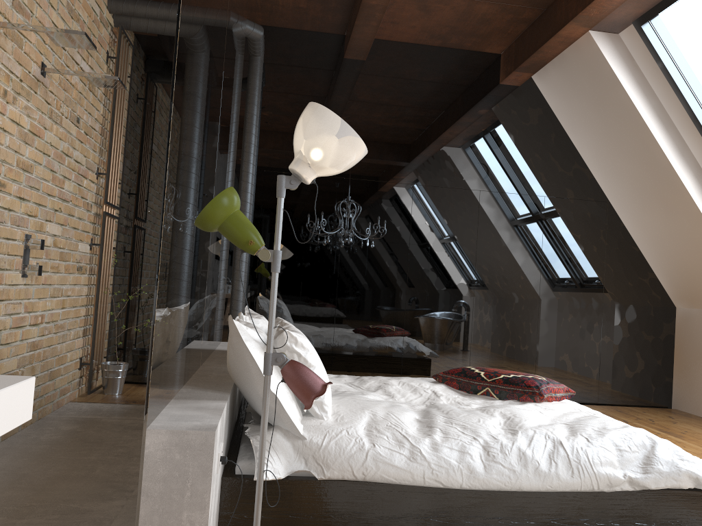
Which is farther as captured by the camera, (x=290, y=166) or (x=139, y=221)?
(x=139, y=221)

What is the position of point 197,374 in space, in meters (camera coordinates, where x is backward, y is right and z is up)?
(-2.98, -0.75, -0.55)

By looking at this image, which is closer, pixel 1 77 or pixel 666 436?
pixel 1 77

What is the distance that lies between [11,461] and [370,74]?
14.2 feet

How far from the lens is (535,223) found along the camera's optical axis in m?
5.94

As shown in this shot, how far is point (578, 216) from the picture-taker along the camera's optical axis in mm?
6005

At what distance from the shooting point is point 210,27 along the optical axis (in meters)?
2.63

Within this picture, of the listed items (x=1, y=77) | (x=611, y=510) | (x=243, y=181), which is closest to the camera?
(x=611, y=510)

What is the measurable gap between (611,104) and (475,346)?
2.47 meters

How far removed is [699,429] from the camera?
16.6 feet

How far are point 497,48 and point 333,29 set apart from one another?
1.58 metres

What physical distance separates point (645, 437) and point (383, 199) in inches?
137

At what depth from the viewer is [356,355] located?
5669 mm

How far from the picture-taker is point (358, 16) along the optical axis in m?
4.87

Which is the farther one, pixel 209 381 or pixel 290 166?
pixel 209 381

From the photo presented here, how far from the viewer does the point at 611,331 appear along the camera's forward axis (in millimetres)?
6005

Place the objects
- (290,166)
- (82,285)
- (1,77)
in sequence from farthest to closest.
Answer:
(82,285) → (1,77) → (290,166)

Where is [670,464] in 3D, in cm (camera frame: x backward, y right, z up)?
(-257, 135, -85)

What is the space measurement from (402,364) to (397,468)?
3318mm

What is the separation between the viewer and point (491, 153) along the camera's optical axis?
5910mm

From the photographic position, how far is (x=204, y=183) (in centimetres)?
284

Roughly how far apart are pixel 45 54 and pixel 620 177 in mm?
4811

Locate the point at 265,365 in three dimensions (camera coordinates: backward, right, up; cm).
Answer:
(-202, -28, -34)
